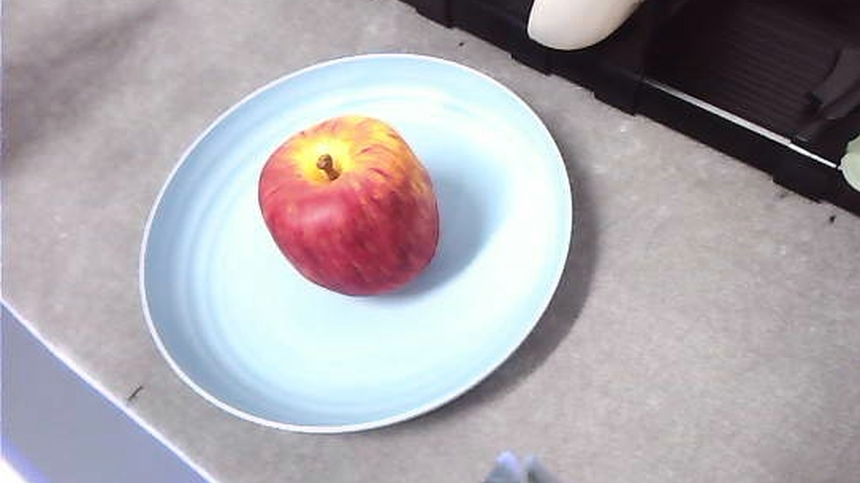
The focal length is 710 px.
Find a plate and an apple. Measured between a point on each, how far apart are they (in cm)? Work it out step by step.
Plate: at (477, 282), depth ≈ 33.0 cm
Apple: at (350, 203), depth ≈ 27.2 cm
Difference in the image plane ≈ 5.1 cm
Depth difference = 33.0 − 27.2 = 5.8 cm
Distance = √(difference in the image plane² + depth difference²) = √(5.1² + 5.8²) = 7.7 cm
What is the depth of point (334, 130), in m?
0.284
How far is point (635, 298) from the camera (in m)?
0.325
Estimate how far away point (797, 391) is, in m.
0.299
